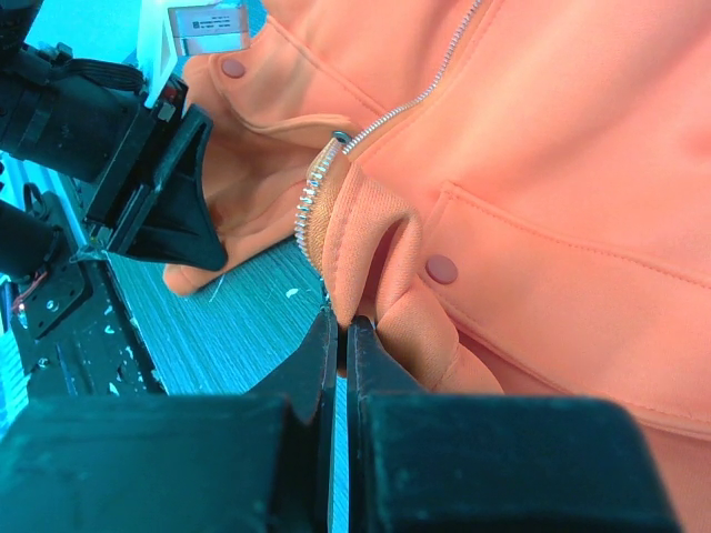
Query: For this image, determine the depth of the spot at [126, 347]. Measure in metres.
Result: 0.348 m
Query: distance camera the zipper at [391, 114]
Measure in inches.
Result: 9.4 in
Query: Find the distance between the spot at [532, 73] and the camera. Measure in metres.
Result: 0.209 m
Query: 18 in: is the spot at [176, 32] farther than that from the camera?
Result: no
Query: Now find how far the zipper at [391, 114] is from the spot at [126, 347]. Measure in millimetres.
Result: 273 mm
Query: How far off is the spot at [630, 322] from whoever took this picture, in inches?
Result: 7.1 in
